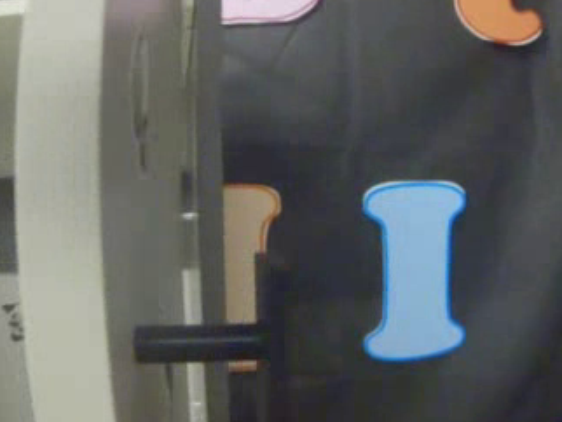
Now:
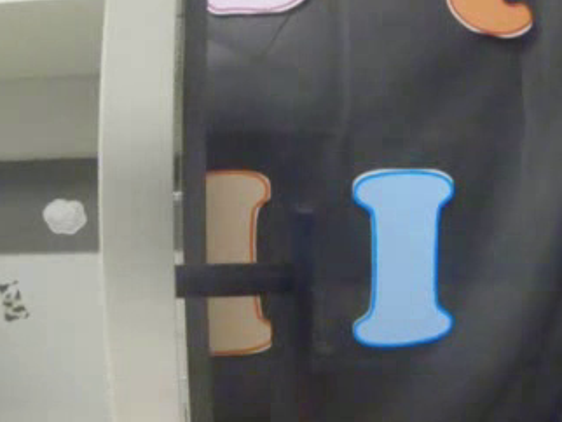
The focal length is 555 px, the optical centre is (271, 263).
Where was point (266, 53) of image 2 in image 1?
[273, 64]
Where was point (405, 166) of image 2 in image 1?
[416, 178]
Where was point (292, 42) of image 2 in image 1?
[299, 53]
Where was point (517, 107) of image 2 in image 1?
[527, 116]
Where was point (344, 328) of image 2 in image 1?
[356, 343]
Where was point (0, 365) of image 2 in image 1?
[9, 387]
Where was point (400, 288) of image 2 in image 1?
[411, 302]
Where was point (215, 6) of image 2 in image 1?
[225, 15]
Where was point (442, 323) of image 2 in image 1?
[453, 336]
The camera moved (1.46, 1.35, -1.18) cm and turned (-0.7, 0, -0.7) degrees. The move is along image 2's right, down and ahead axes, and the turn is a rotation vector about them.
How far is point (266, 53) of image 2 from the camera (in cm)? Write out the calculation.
In image 1: (273, 64)
Lens distortion: too large to triangulate
Depth ≈ 73.6 cm
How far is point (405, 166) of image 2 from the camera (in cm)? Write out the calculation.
In image 1: (416, 178)
Lens distortion: too large to triangulate
Depth ≈ 76.8 cm
